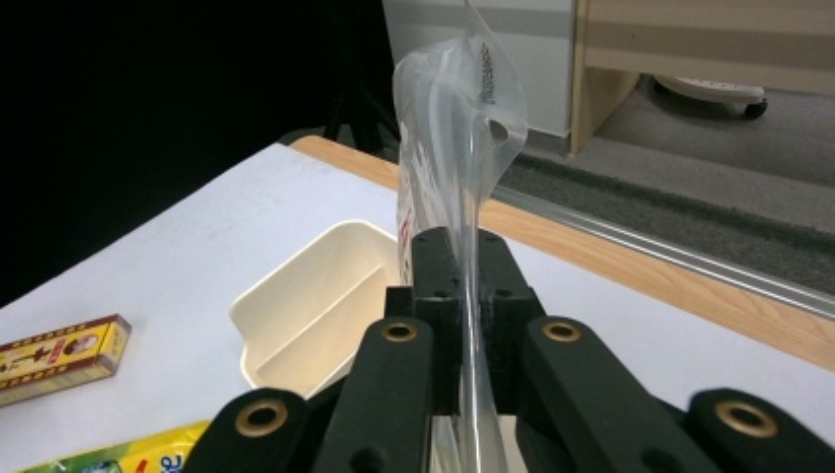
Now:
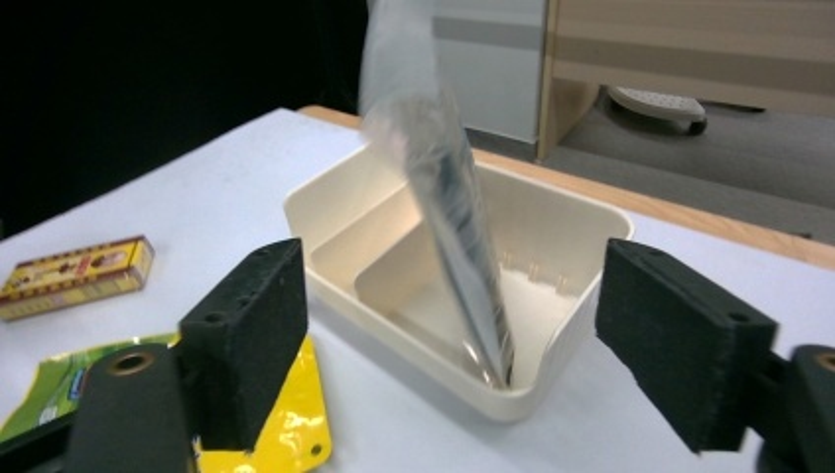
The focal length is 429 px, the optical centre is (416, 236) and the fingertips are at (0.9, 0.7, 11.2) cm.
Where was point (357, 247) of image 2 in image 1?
[313, 355]
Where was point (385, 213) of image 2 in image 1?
[351, 307]
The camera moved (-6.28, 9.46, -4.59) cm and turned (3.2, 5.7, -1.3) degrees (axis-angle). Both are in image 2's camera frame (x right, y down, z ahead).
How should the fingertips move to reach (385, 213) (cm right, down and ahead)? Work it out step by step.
In image 1: (351, 307)
Lens distortion: small
Corrected for the turn = (351, 307) rotated by (-3.2, -5.7, 1.3) degrees = (304, 332)
Shift in y = 332 - 213 = 119 px
Pixels from centre = 332 - 236 = 96 px
Depth = (focal length * move down - pixels from centre * move ahead) / shift = (429 * 9.46 - 96 * (-4.59)) / 119 = (4058.34 - (-440.64)) / 119 = 4498.98 / 119 = 37.8 cm
Right of the camera = (x - centre x) * depth / focal length = (385 - 416) * 37.8 / 429 = -2.7 cm
Down from the camera = (y - centre y) * depth / focal length = (213 - 236) * 37.8 / 429 = -2.0 cm
Offset = (right, down, depth) - fingertips = (-2.7, -2.0, 37.8) - (0.9, 0.7, 11.2) = (-3.6, -2.7, 26.6) cm
Between the fingers? no
